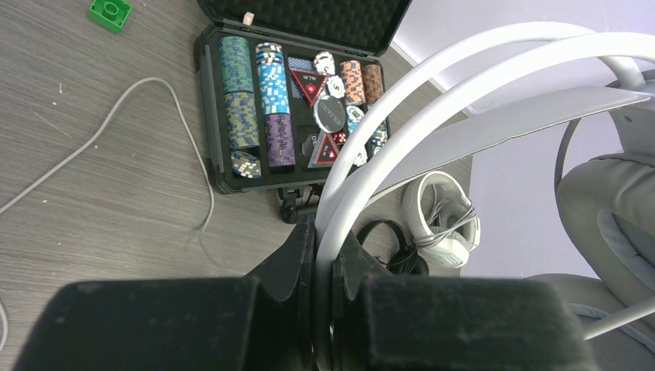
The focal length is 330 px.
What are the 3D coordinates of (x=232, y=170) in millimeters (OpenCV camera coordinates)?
(-118, -21, 414)

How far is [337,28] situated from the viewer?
0.533m

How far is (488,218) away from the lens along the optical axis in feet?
2.846

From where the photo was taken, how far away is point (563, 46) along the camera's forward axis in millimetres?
90

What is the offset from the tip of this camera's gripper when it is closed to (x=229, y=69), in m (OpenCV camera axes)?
(-0.118, -0.162, 0.258)

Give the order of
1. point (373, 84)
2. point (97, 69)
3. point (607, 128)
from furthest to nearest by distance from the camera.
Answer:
point (607, 128) → point (373, 84) → point (97, 69)

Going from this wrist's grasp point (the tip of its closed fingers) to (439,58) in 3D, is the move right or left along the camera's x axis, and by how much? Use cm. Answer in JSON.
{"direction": "right", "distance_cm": 3.8}

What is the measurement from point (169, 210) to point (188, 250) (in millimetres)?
55

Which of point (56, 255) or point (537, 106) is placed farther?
point (56, 255)

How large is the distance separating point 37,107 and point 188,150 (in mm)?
152

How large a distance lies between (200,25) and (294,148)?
20.9cm

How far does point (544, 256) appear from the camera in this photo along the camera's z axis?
2.454 feet

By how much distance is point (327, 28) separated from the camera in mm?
521

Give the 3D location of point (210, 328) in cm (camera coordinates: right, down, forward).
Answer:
(-1.1, 1.3, 3.2)

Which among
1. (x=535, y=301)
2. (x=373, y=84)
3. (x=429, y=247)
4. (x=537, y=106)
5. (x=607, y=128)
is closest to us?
(x=535, y=301)

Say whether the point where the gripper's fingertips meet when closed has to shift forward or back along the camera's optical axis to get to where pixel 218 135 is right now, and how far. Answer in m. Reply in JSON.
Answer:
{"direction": "forward", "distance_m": 0.255}

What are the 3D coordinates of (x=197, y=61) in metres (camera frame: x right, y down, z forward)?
(-0.166, -0.161, 0.425)

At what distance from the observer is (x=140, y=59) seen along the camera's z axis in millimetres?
400

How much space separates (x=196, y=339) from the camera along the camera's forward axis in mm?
31

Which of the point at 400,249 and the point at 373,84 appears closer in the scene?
the point at 373,84

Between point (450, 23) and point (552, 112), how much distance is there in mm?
654

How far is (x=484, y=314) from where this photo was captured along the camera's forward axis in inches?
1.26

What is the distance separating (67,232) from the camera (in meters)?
0.344

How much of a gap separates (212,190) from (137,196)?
0.297 feet

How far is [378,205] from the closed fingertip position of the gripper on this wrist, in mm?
518

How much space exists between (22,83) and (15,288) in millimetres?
201

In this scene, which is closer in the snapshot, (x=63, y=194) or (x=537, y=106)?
(x=537, y=106)
